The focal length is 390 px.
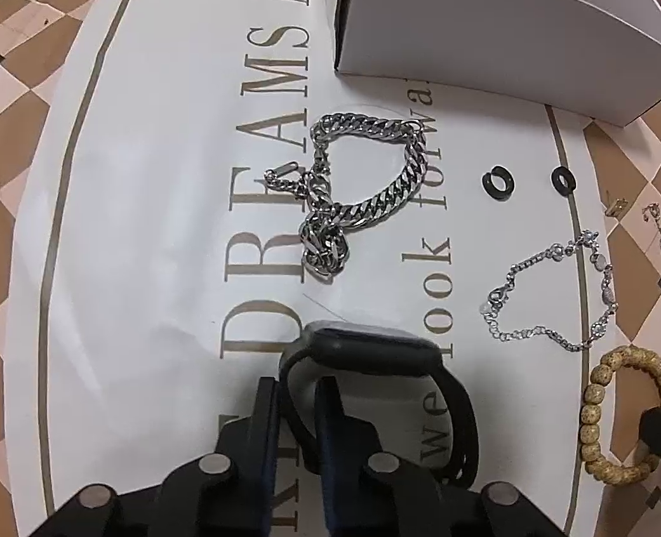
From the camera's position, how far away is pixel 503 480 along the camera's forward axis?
0.128 meters

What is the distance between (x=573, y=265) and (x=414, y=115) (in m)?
0.096

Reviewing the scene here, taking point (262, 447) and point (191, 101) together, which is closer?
point (262, 447)

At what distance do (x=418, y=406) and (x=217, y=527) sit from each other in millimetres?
87

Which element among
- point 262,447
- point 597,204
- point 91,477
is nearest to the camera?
point 262,447

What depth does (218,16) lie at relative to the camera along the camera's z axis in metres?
0.158

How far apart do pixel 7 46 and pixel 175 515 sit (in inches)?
10.29

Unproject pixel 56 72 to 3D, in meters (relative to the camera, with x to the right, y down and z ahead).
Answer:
(-0.136, -0.104, 0.143)

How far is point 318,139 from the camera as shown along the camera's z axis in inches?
5.80

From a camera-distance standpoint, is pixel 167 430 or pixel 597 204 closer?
pixel 167 430

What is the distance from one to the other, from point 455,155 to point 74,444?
0.191 meters

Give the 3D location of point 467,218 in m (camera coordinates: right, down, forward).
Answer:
(0.055, -0.020, 0.148)

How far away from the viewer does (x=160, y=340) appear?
0.410ft

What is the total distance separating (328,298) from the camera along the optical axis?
0.443 feet

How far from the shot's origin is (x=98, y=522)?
2.12 inches

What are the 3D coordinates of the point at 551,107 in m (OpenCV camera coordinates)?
(0.118, -0.085, 0.169)

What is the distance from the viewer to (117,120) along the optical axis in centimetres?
14.1

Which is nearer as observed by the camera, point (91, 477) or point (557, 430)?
point (91, 477)

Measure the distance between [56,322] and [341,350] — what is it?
10.9 centimetres

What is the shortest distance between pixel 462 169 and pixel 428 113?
0.029m

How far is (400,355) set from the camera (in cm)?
10.4

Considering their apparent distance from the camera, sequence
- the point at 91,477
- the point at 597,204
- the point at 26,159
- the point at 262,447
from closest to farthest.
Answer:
the point at 262,447
the point at 91,477
the point at 26,159
the point at 597,204

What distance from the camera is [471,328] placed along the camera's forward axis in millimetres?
139
